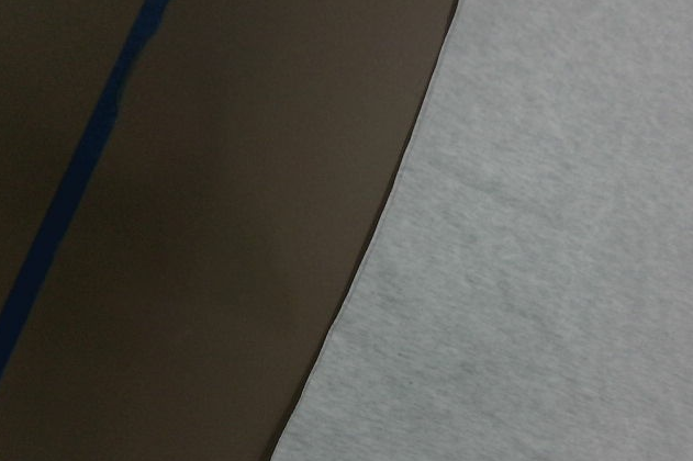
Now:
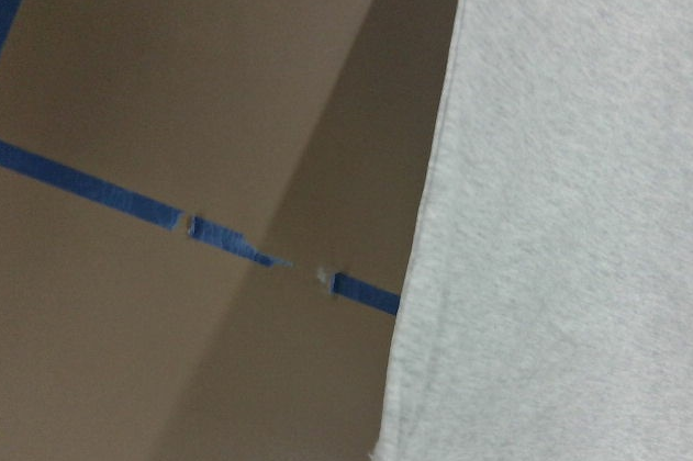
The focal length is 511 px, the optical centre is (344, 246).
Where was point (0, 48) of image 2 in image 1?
[5, 363]
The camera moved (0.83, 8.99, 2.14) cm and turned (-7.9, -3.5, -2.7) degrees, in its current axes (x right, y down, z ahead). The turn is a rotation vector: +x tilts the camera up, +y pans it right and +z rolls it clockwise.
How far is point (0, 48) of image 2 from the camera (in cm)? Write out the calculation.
Match in image 1: (5, 363)
Lens distortion: small
Without the rotation = (5, 363) rotated by (7.9, 3.5, 2.7) degrees = (51, 273)
Disparity in y = 273 − 48 = 225 px
Pixels from centre = 273 − 246 = 27 px
Depth = (focal length × move down − pixels from centre × move ahead) / disparity = (511 × 8.99 − 27 × 2.14) / 225 = (4593.89 − 57.78) / 225 = 4536.11 / 225 = 20.2 cm
